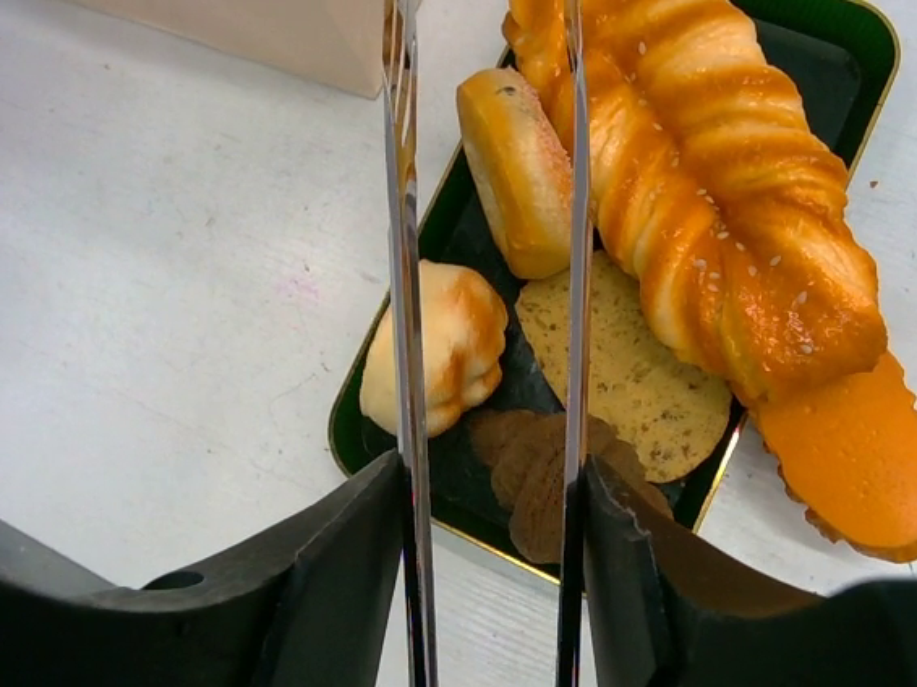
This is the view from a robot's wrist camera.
Is the twisted golden loaf's pixel x-coordinate less than half the image width?
no
Which has less clearance from the photo's top edge, the pale round roll or the golden bun?
the golden bun
To stop the golden bun from being pushed sideways into the twisted golden loaf, which side of the golden bun should a stopper go on, left or right, as the camera sees it?
right
Suppose you stand behind the camera facing the same way. Which shoulder, left or right, is the dark green tray at pixel (843, 57) closer to?
right
Is the strip of image to the left of the dark green tray at pixel (843, 57) wider than the strip to its right?
yes
